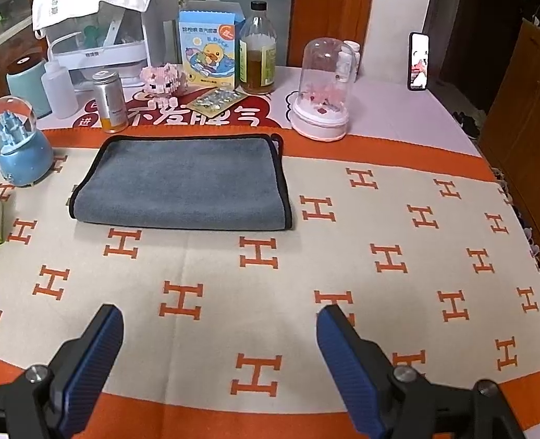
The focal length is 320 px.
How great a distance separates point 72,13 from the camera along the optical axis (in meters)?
0.45

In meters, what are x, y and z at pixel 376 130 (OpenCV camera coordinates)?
(0.218, -0.178, 0.603)

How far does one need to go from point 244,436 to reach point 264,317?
0.434 feet

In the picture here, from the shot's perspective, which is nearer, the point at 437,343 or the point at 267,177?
the point at 437,343

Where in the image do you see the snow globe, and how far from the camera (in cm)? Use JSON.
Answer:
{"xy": [17, 144], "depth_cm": 37.8}

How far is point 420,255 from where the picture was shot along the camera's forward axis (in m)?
0.42

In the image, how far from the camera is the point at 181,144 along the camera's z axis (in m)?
0.50

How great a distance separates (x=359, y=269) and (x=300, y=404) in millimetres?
183

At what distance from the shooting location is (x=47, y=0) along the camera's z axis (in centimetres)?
43.2

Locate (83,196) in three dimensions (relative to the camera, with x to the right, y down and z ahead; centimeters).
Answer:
(-25.2, -3.3, 38.1)

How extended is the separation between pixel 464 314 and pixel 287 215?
0.28m

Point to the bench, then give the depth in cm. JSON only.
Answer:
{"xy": [375, 282], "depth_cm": 38.3}

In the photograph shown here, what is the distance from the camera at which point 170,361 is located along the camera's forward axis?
0.30 m

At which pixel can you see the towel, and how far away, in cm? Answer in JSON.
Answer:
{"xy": [184, 185], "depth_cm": 43.6}

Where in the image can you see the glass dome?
(322, 89)

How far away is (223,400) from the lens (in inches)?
10.95

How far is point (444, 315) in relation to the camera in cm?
36.1

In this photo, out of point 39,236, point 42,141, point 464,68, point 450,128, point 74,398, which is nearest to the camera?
point 74,398

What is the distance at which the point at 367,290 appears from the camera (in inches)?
14.77

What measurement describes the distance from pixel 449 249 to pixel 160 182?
44.3cm

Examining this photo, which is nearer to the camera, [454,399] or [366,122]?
[454,399]
